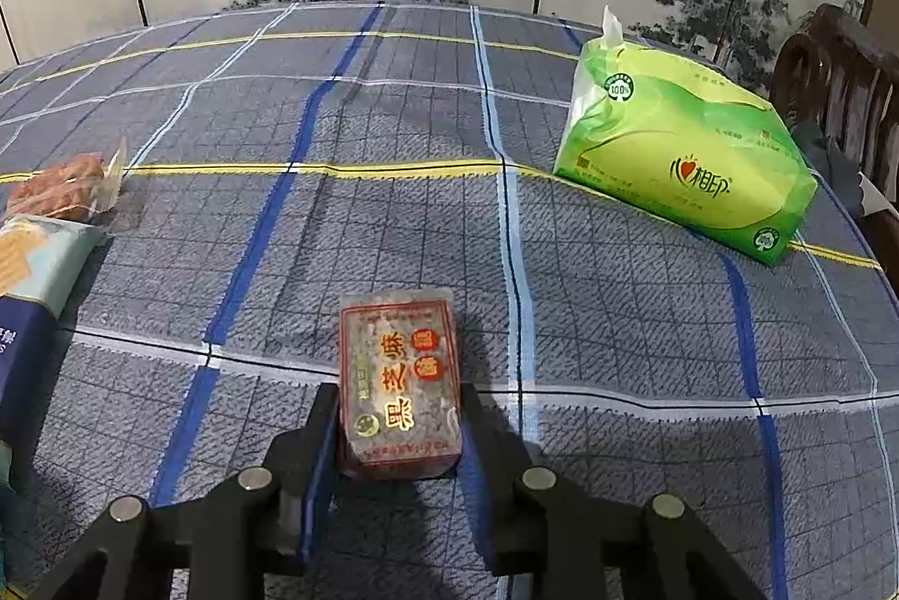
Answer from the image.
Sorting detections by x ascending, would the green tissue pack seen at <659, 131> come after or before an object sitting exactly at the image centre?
After.
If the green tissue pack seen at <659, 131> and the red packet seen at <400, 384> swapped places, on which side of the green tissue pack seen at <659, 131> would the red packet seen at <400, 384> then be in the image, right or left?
Right.
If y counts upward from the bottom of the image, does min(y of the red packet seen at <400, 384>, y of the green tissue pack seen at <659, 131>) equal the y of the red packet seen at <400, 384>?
Yes.
